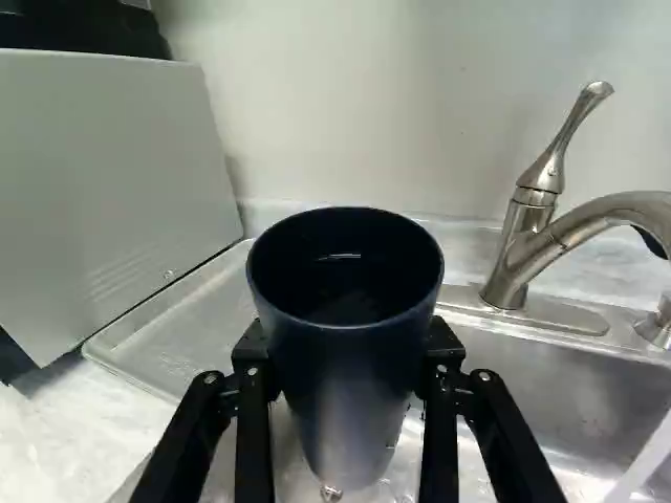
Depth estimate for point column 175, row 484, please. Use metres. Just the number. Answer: 0.081
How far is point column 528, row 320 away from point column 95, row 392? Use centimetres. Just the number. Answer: 52.8
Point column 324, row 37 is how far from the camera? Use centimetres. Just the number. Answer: 36.6
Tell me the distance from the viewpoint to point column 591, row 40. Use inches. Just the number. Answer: 10.9
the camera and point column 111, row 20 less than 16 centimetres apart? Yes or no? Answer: no
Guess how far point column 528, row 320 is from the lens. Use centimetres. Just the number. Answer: 33.0
